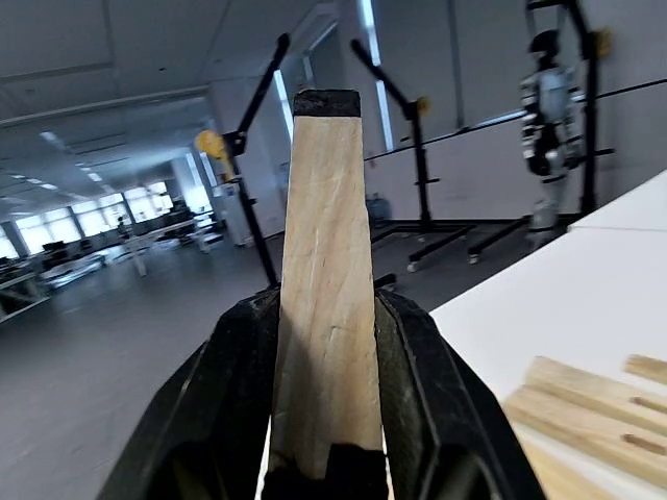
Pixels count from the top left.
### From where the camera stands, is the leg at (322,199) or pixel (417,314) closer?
pixel (417,314)

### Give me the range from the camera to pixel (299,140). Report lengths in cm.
approximately 11.0 cm

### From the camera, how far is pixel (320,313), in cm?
approximately 8.4 cm

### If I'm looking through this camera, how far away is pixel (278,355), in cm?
approximately 8.1 cm

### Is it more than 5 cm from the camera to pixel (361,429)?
yes

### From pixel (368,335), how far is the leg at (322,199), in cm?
approximately 4.5 cm

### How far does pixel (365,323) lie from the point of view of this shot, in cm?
approximately 8.3 cm

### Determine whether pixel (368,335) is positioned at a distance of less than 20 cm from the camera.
yes

